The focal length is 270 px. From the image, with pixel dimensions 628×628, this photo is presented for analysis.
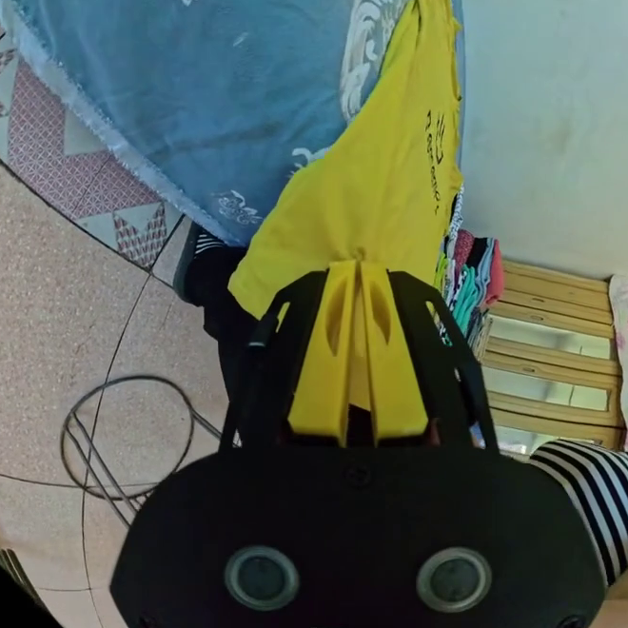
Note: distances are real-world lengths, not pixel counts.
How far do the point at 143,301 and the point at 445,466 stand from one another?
3.211ft

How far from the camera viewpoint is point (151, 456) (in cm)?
96.0

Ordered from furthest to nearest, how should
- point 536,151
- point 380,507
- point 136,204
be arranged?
1. point 536,151
2. point 136,204
3. point 380,507

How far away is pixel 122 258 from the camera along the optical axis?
70.8 centimetres

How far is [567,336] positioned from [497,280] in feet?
3.115

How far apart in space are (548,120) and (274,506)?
1687 millimetres

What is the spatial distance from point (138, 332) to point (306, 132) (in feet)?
2.909

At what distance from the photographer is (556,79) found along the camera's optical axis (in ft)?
1.770

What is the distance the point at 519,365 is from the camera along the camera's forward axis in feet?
5.027

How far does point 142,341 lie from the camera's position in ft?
2.787

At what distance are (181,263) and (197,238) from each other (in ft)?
0.339

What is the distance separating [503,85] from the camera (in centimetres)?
74.2

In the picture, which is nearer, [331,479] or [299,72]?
[331,479]

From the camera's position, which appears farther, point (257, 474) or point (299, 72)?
point (299, 72)

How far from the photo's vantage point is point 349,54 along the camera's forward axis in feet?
0.532

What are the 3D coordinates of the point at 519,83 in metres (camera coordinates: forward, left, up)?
(0.683, -0.934, 1.072)

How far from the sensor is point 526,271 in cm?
181.0

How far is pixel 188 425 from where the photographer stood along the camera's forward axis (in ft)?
3.674

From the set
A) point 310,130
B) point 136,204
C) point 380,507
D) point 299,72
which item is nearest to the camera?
point 380,507

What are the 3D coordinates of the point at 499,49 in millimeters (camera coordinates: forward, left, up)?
(592, -777, 1157)

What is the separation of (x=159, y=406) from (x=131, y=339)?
316mm

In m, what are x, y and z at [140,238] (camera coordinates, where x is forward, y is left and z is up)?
(0.740, 0.560, 0.214)
